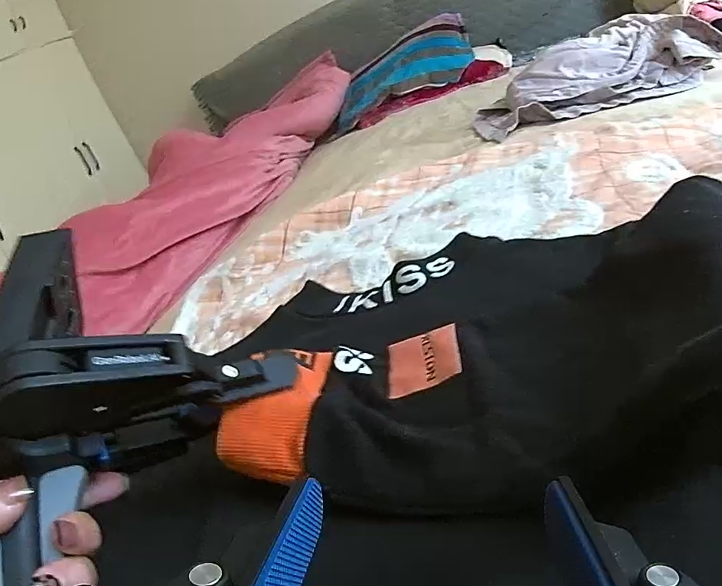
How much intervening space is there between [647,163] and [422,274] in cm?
24.7

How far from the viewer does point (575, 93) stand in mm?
613

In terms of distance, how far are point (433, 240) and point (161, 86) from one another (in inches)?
104.89

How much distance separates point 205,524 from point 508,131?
2.060 feet

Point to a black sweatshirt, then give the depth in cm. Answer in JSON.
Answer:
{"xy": [585, 346], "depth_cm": 18.8}

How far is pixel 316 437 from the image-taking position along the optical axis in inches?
7.88

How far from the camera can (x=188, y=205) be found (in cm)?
92.6

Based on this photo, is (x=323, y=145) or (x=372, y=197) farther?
(x=323, y=145)

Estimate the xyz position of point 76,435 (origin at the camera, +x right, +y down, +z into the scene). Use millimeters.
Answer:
(-128, 54, 165)

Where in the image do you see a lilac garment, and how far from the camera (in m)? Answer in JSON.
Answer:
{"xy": [593, 70], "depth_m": 0.626}

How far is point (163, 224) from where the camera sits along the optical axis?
856 mm

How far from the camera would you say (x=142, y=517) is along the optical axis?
9.25 inches

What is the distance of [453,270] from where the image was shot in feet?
1.007

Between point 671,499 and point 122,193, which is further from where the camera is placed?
point 122,193

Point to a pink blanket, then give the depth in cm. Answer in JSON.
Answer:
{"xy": [155, 219], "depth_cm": 85.5}

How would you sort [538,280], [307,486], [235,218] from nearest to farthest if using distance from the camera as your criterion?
[307,486]
[538,280]
[235,218]

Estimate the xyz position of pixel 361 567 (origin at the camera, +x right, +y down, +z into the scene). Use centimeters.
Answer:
(-0.3, 10.2, 14.9)

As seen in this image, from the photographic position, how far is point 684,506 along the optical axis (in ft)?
0.349

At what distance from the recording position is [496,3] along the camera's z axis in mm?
1583

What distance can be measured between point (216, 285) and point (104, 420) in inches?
17.01
